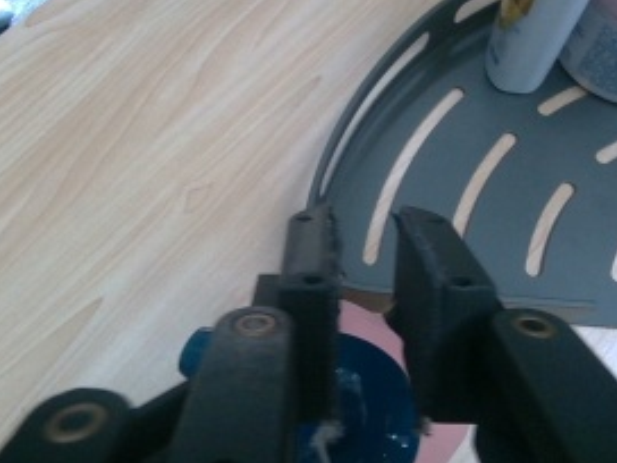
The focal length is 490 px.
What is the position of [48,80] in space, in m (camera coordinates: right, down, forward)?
(-0.166, -0.096, 0.317)

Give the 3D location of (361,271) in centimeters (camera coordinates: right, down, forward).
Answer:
(2.7, 2.0, 25.0)

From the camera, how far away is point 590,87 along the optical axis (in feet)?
0.88

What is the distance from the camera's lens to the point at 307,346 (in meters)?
0.08

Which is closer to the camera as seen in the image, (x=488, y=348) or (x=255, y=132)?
(x=488, y=348)

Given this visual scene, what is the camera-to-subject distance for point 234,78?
0.30m

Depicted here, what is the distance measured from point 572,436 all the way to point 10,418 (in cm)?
26.9

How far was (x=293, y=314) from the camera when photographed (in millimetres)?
80

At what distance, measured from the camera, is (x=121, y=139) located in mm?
295

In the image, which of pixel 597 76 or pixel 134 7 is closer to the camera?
pixel 597 76

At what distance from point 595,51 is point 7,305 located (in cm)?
33.6

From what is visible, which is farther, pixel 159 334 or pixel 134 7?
pixel 134 7

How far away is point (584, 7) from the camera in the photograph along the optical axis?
0.23 meters

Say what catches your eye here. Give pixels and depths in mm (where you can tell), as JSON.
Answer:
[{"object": "white bottle", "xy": [534, 17], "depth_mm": 227}, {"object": "dark blue cap", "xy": [355, 405]}]

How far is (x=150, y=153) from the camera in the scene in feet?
0.95

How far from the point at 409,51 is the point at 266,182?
111 mm

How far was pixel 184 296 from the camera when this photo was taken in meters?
0.26

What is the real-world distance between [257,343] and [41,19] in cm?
35.6
